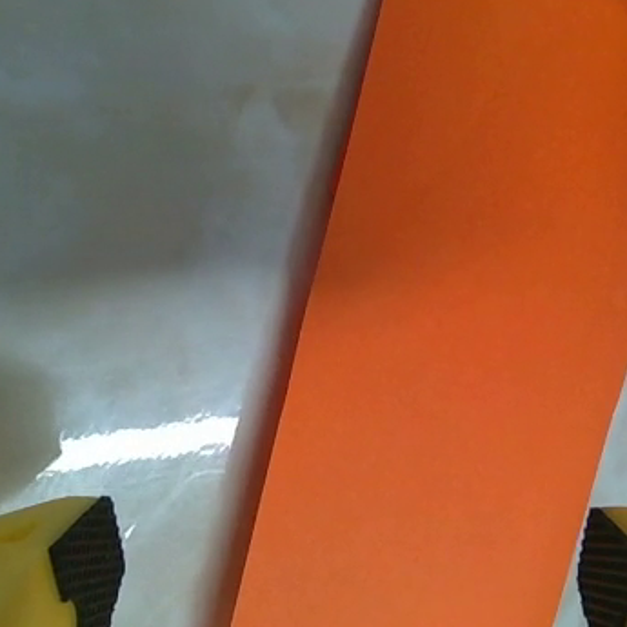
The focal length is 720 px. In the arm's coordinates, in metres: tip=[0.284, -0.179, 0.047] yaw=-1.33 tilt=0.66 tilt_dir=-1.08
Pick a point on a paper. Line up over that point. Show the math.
Paper: pixel (504, 288)
Where the gripper would land: (230, 433)
Offset right in the image ≈ 0.061 m
Offset up in the image ≈ 0.015 m
Image right, in the arm's axes = (cos(yaw), sin(yaw)) = (cos(-1.33), sin(-1.33)) = (0.238, -0.971)
Image up, in the arm's axes = (-sin(yaw), cos(yaw)) = (0.971, 0.238)
Move = offset right × image right + offset up × image up = 0.061 × (0.238, -0.971) + 0.015 × (0.971, 0.238) = (0.029, -0.056) m
Target = tip + move = (0.284, -0.179) + (0.029, -0.056) = (0.313, -0.235) m
Length of the move = √(0.029² + (-0.056)²) = 0.063 m
Lined up before the move (within 0.02 m)? 0.063 ≥ 0.02, so no
